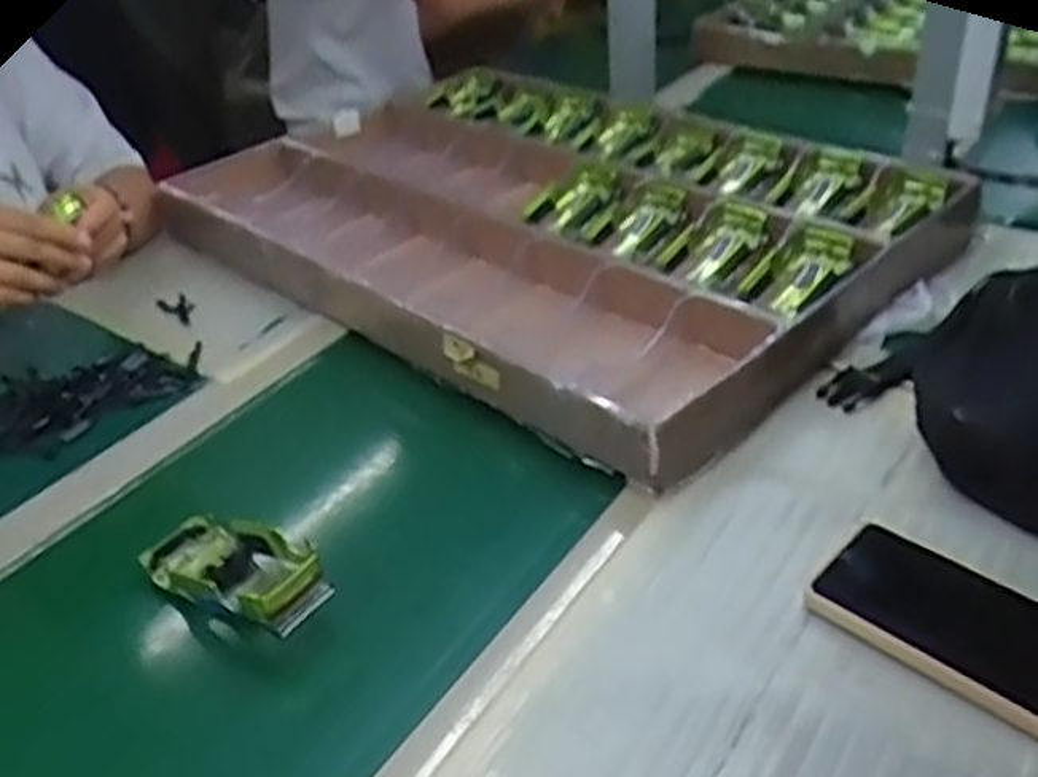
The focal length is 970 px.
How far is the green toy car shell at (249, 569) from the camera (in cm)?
58.8
